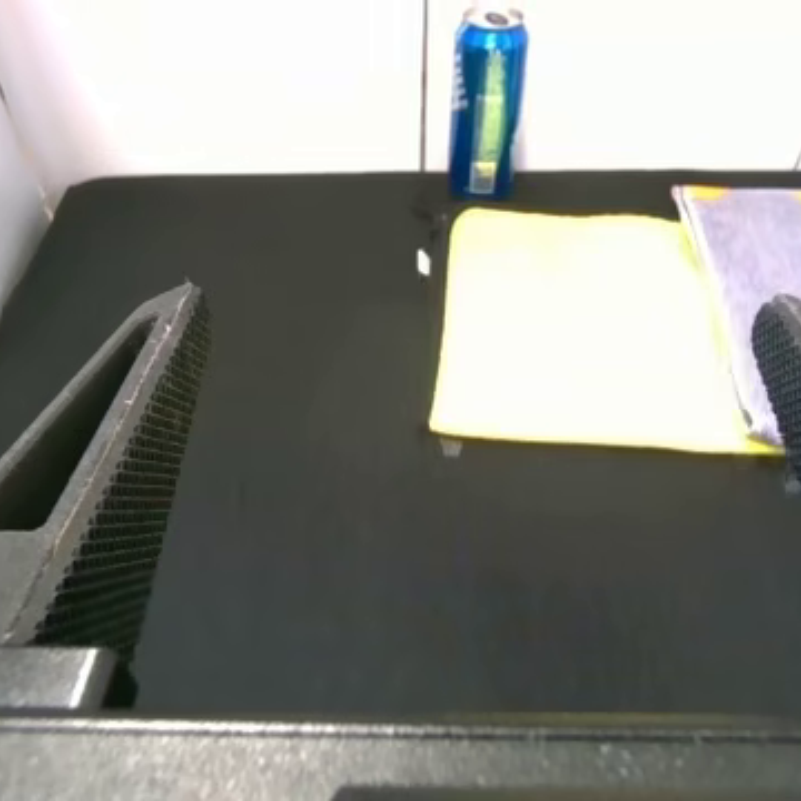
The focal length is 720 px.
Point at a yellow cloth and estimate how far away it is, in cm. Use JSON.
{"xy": [586, 363], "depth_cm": 56.3}
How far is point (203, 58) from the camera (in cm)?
66.5
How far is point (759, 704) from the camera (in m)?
0.374
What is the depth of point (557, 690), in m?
0.379
